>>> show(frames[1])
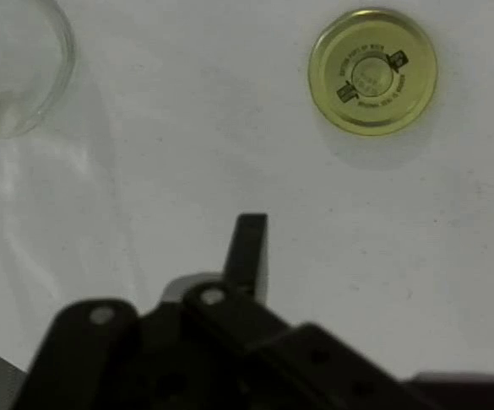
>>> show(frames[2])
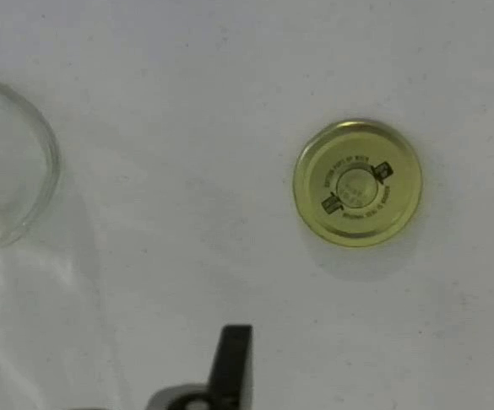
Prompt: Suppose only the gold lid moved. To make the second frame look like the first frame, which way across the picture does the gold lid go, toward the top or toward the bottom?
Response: Toward the top.

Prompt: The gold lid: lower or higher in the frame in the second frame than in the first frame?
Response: Lower.

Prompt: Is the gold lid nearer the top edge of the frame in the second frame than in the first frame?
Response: No.

